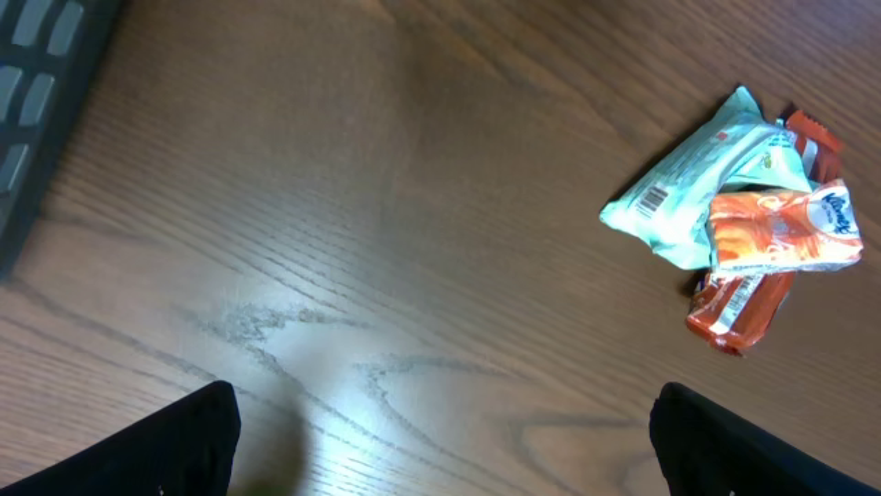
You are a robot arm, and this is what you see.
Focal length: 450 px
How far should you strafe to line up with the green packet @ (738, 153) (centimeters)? Close to 17.5 cm right.
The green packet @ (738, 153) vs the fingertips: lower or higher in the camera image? In the camera image, the green packet @ (738, 153) appears higher than the fingertips.
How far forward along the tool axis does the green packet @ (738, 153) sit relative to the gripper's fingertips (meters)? Looks like 0.191 m.
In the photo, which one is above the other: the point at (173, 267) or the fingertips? The point at (173, 267) appears above the fingertips in the photo.
